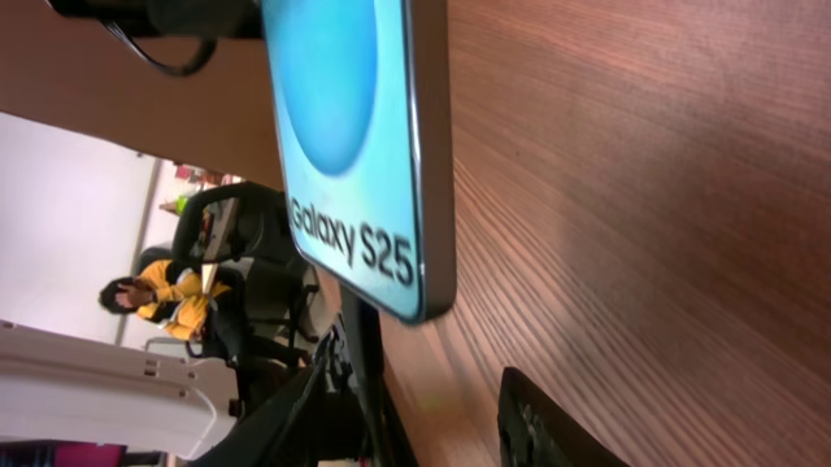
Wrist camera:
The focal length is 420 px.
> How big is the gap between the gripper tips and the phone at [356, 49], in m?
0.071 m.
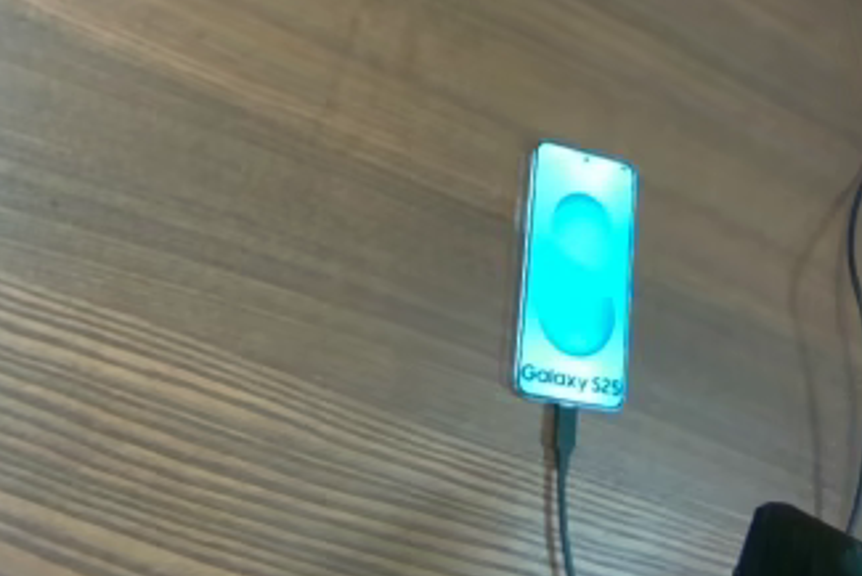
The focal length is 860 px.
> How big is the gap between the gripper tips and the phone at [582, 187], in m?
0.430 m.
